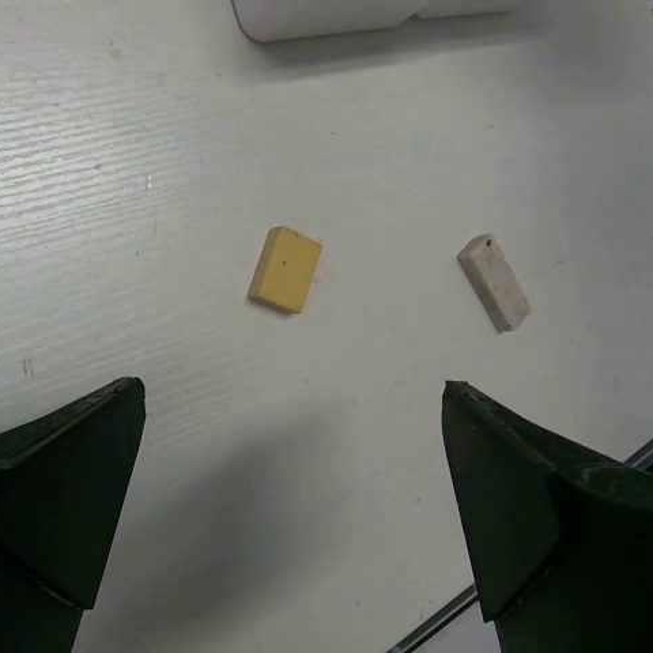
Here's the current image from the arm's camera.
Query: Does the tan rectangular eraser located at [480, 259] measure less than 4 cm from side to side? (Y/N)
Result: Y
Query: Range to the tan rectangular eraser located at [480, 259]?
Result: about 28.5 cm
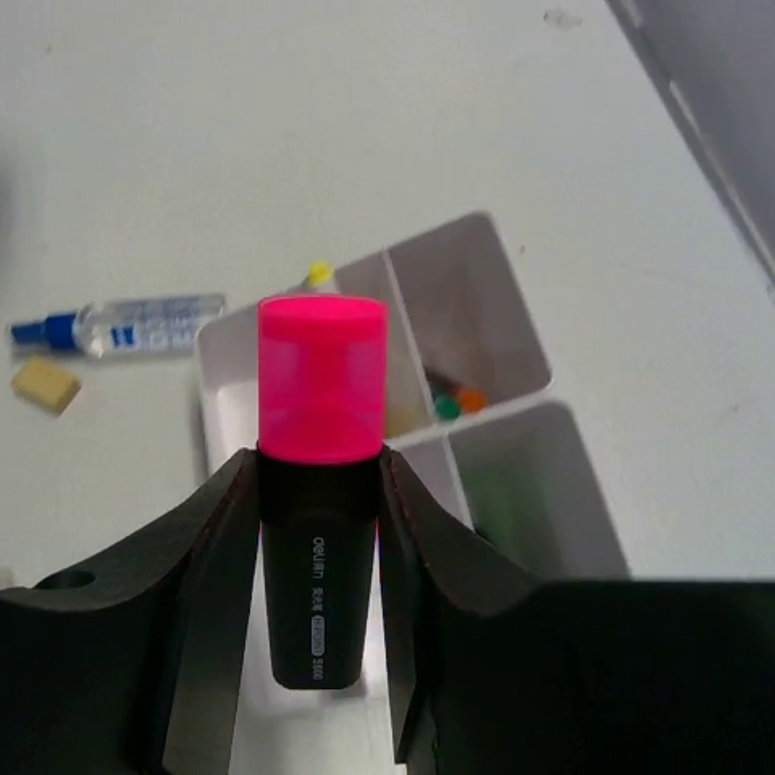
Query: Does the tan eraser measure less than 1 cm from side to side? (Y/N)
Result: N
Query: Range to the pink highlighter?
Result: about 12.3 cm
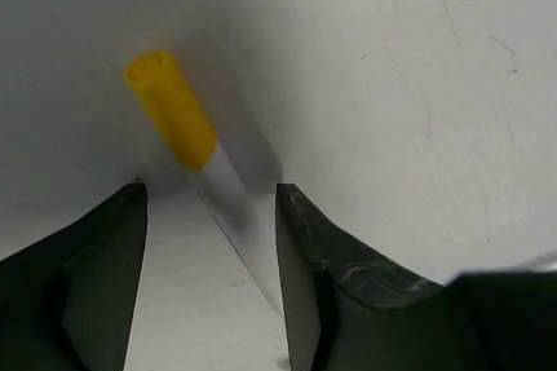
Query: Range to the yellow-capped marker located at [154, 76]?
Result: about 11.7 cm
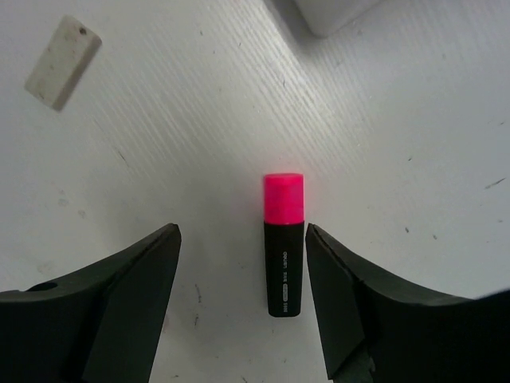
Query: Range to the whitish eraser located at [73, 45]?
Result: about 18.9 cm
